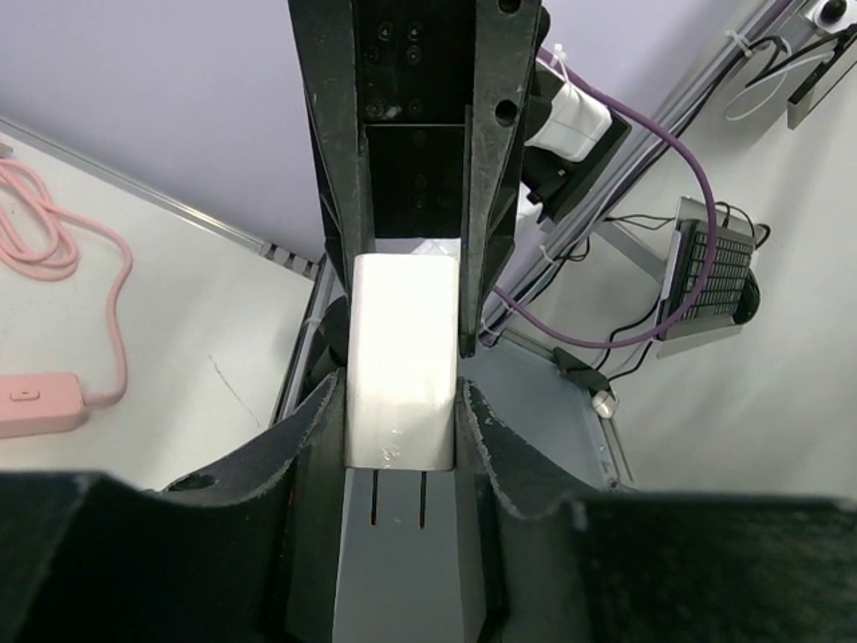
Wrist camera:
[request] From the camera's angle, does the white plug block @ (x=403, y=340) head right if it's pushed at the pink power strip @ (x=43, y=402)?
Options: yes | no
[reply] no
[request] From the camera's view, the white plug block @ (x=403, y=340) is on which side of the pink power strip @ (x=43, y=402): right or left?
Options: left | right
[reply] right
[request] A helper must lay a rope straight from the camera to one object. Which requires the shortest rope, the white plug block @ (x=403, y=340) or the pink power strip @ (x=43, y=402)?
Options: the pink power strip | the white plug block
[reply] the white plug block
[request] Someone says the pink power strip @ (x=43, y=402) is farther from the camera than the white plug block @ (x=403, y=340). Are they right?
Options: no | yes
[reply] yes
